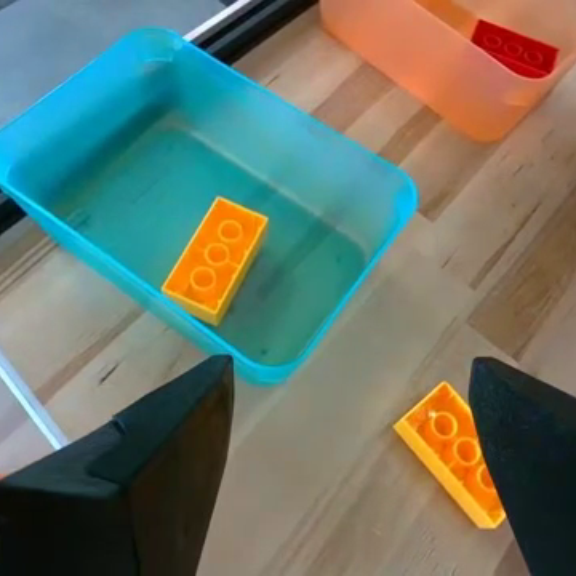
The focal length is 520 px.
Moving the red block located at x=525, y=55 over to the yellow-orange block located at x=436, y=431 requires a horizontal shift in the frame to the left.
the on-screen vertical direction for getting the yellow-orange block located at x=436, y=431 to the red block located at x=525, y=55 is up
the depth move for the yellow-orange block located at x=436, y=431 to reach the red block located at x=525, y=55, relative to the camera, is farther
